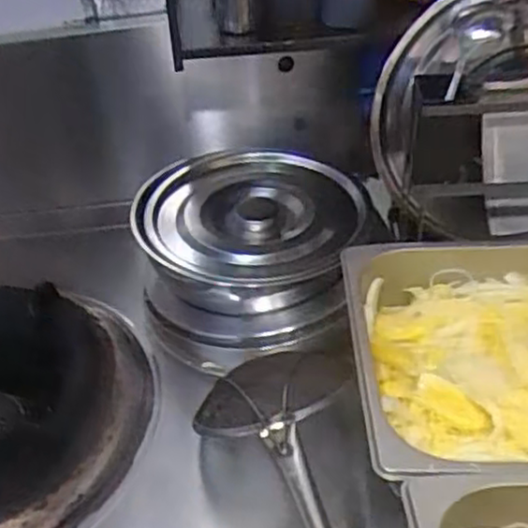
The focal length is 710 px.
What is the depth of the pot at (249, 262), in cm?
90.1
